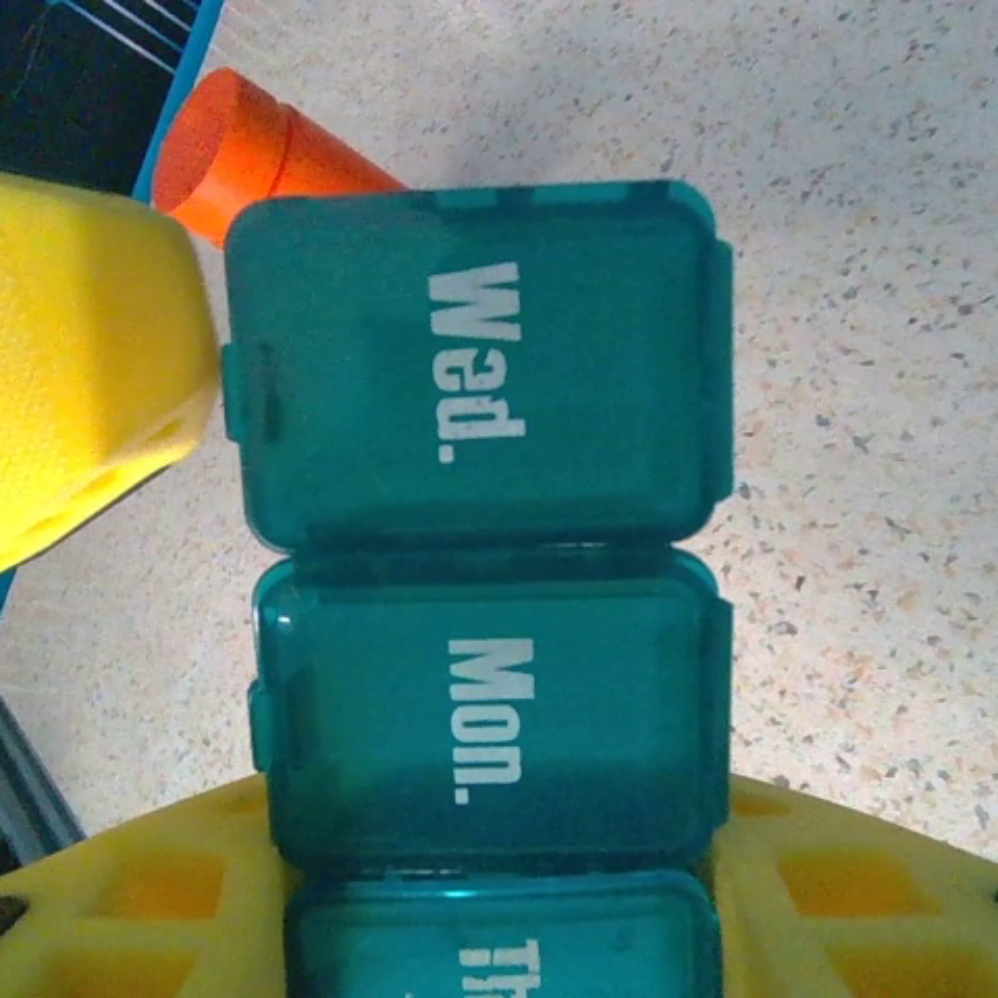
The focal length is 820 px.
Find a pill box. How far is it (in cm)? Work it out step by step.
Pixel: (464, 369)
Edges: (225, 373), (728, 359)
Size in the image = √((728 - 225)² + (373 - 359)²) = 503 px
Actual size ≈ 4.0 cm
Distance = focal length × actual size / size in the image = 820 × 4.0 / 503 = 6.5 cm
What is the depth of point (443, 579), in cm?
6.7
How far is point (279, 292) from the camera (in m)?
0.06
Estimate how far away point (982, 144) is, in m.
0.20
